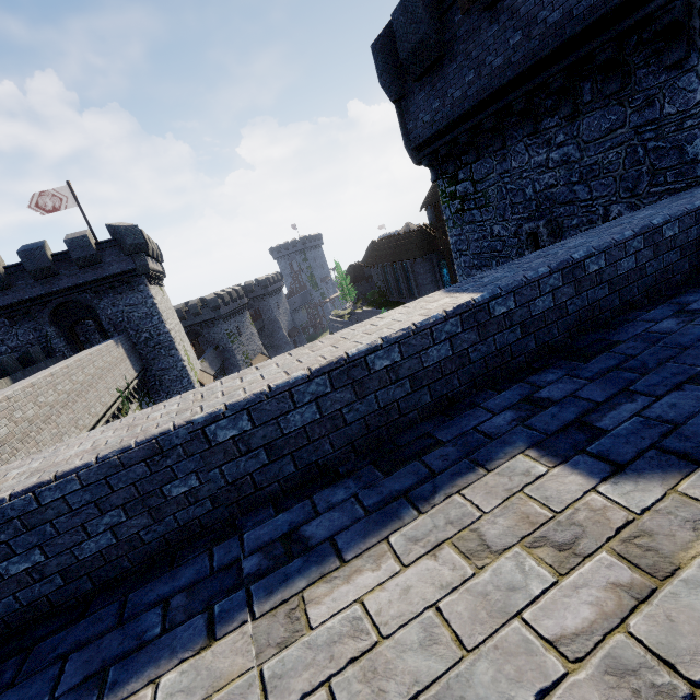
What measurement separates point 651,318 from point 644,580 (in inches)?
146

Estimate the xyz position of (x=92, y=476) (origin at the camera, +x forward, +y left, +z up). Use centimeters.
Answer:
(261, 192, -94)

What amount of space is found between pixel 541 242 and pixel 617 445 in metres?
8.49

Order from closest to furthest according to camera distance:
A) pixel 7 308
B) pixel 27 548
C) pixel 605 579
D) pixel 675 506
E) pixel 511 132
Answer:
pixel 605 579 < pixel 675 506 < pixel 27 548 < pixel 511 132 < pixel 7 308

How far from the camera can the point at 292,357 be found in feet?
12.1

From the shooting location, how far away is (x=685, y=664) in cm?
138

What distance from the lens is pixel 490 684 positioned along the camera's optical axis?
1.51 m

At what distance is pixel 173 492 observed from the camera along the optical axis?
2842 millimetres

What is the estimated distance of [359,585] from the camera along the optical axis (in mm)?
2141

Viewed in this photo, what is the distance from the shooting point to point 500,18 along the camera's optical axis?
800cm

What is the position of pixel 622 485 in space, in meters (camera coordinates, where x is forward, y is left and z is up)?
(2.22, -1.73, -0.86)

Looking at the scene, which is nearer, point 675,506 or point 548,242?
point 675,506

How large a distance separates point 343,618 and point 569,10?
34.0ft

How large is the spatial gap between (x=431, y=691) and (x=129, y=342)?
27229 millimetres

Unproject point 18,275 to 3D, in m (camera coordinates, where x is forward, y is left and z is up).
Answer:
(21.52, 20.41, 4.61)

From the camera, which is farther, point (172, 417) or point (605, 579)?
point (172, 417)

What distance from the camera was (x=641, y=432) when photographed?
2592 mm

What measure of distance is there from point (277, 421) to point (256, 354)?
186ft

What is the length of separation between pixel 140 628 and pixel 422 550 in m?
1.94

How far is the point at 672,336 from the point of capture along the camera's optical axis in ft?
12.2

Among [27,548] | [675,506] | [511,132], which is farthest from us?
[511,132]

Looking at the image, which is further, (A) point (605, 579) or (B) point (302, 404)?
(B) point (302, 404)

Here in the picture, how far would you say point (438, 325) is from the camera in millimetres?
3547
